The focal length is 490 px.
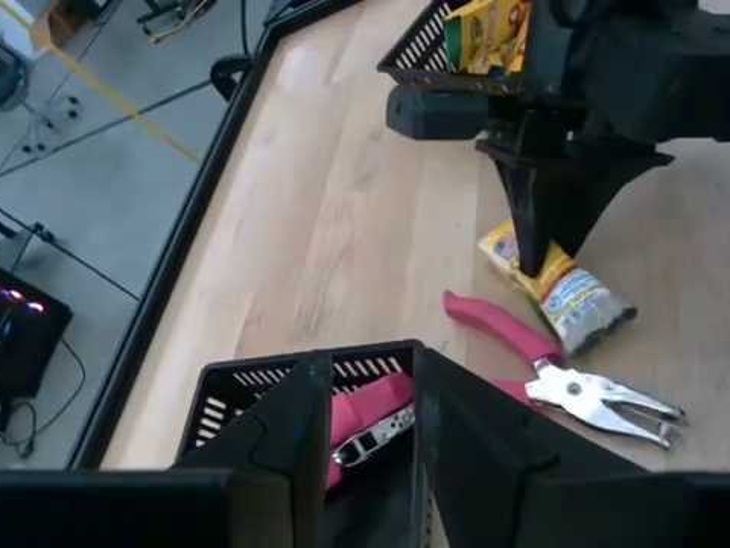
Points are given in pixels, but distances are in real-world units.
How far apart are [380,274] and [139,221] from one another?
2.604 meters

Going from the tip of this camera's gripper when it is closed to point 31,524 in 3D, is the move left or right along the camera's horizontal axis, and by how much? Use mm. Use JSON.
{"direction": "left", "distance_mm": 25}

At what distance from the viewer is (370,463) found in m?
0.278

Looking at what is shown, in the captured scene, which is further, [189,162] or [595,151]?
[189,162]

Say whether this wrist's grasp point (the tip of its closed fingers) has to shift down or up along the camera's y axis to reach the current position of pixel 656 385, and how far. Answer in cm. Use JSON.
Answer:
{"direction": "down", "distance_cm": 3.3}

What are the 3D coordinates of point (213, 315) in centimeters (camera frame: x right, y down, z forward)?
(-13.6, 3.8, 43.1)

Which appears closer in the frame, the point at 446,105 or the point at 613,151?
the point at 446,105

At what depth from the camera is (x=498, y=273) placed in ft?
1.048

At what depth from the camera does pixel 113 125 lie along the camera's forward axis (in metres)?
3.726

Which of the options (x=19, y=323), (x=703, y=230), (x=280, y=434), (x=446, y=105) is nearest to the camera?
(x=280, y=434)

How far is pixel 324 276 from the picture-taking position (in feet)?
1.283

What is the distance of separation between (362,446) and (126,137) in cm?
376.4

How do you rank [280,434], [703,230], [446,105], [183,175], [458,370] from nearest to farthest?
[280,434] → [458,370] → [446,105] → [703,230] → [183,175]

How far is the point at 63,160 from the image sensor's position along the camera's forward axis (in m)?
3.868

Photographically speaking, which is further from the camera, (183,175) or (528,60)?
(183,175)

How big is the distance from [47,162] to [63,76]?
1863mm

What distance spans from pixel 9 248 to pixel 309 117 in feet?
11.279

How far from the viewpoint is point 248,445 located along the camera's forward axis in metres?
0.063

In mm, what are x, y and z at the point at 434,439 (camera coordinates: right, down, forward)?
(12, 30, 91)

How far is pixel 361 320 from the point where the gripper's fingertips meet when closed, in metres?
0.240

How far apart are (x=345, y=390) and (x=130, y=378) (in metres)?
0.242

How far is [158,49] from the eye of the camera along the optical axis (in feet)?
13.830

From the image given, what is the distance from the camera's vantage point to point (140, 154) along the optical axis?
3.131m

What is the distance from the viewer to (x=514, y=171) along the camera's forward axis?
0.880 ft

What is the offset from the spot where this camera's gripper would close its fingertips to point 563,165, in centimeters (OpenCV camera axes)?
(9.8, -7.4, 14.5)

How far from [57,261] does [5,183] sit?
82.86 inches

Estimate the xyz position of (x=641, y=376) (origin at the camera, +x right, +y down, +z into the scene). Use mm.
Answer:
(133, 50, 250)
